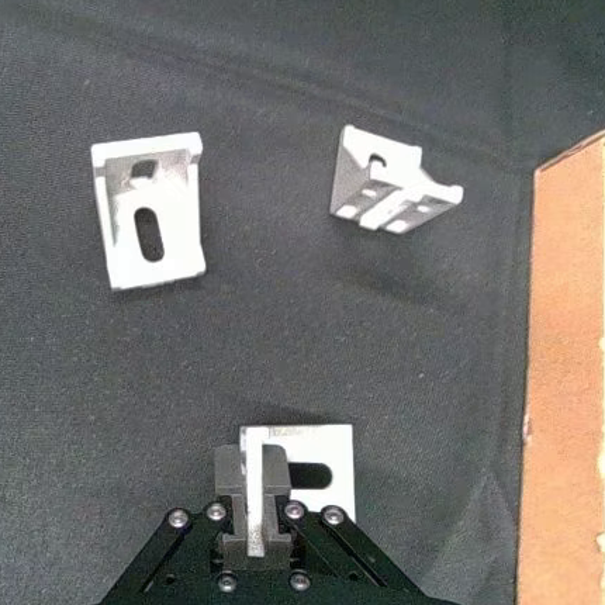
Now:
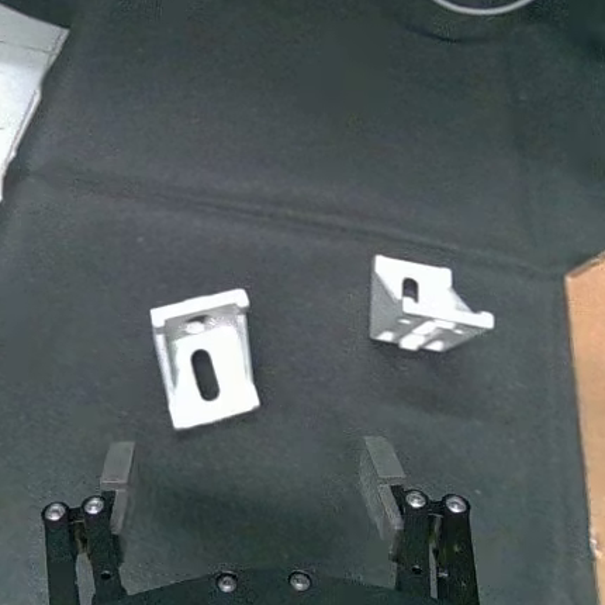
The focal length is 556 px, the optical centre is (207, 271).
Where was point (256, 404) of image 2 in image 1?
[202, 270]
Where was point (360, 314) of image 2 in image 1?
[322, 188]
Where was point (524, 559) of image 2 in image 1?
[458, 441]
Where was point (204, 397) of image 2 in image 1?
[146, 258]
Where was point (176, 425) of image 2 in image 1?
[113, 285]
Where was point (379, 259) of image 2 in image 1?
[348, 130]
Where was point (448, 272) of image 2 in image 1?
[418, 150]
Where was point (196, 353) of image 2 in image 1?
[140, 211]
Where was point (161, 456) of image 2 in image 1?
[95, 318]
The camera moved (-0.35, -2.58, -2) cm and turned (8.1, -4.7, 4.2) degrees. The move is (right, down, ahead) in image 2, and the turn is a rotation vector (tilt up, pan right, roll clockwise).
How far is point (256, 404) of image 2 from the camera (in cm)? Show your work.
Match in image 1: (202, 270)
Lens distortion: small
Without the rotation = (202, 270) rotated by (-8.1, 4.7, -4.2) degrees = (251, 348)
Disparity in y = 348 - 404 = -56 px
Pixels from centre = 348 - 271 = 77 px
Depth = (focal length × move down - pixels from centre × move ahead) / disparity = (556 × (-2.58) - 77 × (-2)) / (-56) = (-1434.48 - (-154)) / (-56) = -1280.48 / (-56) = 22.9 cm
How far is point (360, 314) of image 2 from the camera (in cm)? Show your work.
Match in image 1: (322, 188)
Lens distortion: small
Without the rotation = (322, 188) rotated by (-8.1, 4.7, -4.2) degrees = (365, 256)
Disparity in y = 256 - 314 = -58 px
Pixels from centre = 256 - 271 = -15 px
Depth = (focal length × move down - pixels from centre × move ahead) / disparity = (556 × (-2.58) - (-15) × (-2)) / (-58) = (-1434.48 - 30) / (-58) = -1464.48 / (-58) = 25.2 cm
